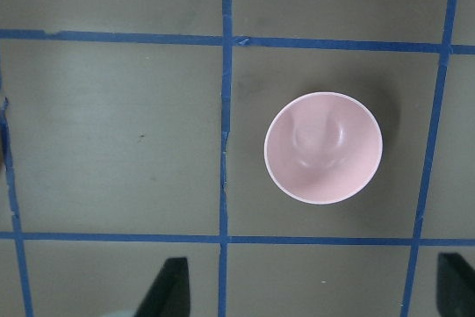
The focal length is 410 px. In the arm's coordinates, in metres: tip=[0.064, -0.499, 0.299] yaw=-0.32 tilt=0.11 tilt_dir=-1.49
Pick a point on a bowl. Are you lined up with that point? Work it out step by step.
Bowl: pixel (324, 138)
Spot straight below the gripper: (282, 120)
Gap right in the image ~ 0.048 m
Gap up in the image ~ -0.027 m
Image right, in the arm's axes = (cos(yaw), sin(yaw)) = (cos(-0.32), sin(-0.32)) = (0.949, -0.315)
Image up, in the arm's axes = (-sin(yaw), cos(yaw)) = (0.315, 0.949)
Move = gap right * image right + gap up * image up = 0.048 * (0.949, -0.315) + (-0.027) * (0.315, 0.949) = (0.037, -0.041) m
Goal = tip + move = (0.064, -0.499) + (0.037, -0.041) = (0.101, -0.540) m
Length of the move = sqrt(0.037**2 + (-0.041)**2) = 0.055 m
Lined up (within 0.02 m)? 0.055 >= 0.02, so no
